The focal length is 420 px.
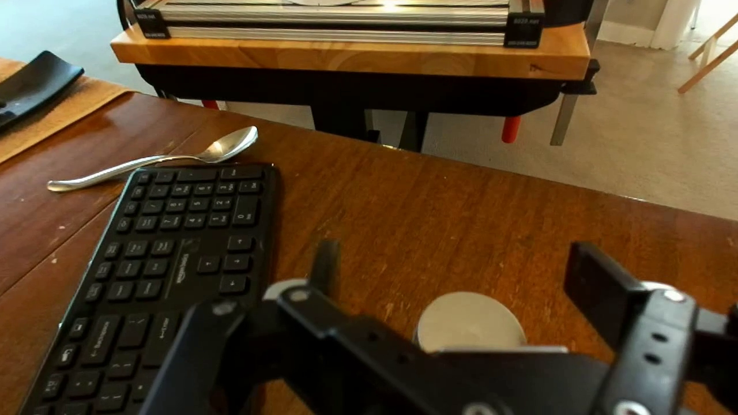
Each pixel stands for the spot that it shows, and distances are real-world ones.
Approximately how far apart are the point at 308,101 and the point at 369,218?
0.285 m

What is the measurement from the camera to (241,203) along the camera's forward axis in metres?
0.356

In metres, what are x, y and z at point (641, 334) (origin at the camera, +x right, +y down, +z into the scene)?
(0.058, 0.027, 0.092)

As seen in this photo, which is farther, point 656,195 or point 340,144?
point 656,195

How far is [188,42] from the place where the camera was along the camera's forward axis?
1.806 feet

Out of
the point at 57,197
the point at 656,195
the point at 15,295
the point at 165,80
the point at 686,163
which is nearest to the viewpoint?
the point at 15,295

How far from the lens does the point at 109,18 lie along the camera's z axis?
267.9cm

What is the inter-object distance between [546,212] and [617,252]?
5.9cm

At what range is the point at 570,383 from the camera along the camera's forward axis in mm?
86

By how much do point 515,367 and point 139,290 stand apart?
281 millimetres

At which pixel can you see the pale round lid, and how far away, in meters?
(470, 323), 0.171 meters

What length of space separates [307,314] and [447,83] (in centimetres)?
46.3

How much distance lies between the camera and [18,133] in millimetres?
475

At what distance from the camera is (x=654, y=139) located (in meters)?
1.547

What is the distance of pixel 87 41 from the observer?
2453mm

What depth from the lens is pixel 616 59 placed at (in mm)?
1950

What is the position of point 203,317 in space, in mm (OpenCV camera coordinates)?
(-41, 26, 103)

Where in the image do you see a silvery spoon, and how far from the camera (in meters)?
(226,146), 0.422 meters
